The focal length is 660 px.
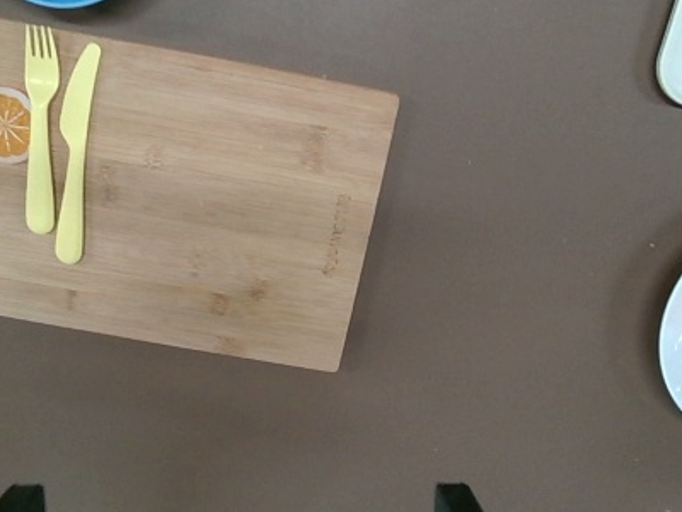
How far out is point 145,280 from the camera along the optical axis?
1.743 ft

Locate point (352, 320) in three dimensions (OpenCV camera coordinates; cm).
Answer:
(0.8, 5.5, 57.1)

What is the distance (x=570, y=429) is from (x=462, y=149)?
0.280 metres

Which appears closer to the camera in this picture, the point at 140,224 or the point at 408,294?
the point at 140,224

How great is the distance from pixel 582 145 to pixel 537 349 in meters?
0.178

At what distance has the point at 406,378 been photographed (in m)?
0.592

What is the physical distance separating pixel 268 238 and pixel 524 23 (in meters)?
0.257

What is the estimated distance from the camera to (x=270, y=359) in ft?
1.840

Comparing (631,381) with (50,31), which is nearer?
(50,31)

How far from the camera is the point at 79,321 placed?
0.538 meters

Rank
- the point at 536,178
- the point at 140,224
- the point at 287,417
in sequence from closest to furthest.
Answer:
1. the point at 140,224
2. the point at 536,178
3. the point at 287,417

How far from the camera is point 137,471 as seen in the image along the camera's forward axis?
59.6cm

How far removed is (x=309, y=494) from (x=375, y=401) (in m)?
0.112

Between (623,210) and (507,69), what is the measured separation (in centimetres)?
15.6

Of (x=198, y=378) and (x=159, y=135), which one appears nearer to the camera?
(x=159, y=135)

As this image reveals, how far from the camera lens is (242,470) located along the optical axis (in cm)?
60.5

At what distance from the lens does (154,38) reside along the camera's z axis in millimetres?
491

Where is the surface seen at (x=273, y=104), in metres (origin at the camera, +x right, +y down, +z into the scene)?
(-0.052, -0.115, 0.499)

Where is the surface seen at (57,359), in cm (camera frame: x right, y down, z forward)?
(-24.8, 9.0, 55.8)

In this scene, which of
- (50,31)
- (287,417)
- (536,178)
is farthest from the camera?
(287,417)

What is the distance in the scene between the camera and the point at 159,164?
19.84 inches

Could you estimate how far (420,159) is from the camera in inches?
21.13

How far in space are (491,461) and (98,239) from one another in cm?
40.5
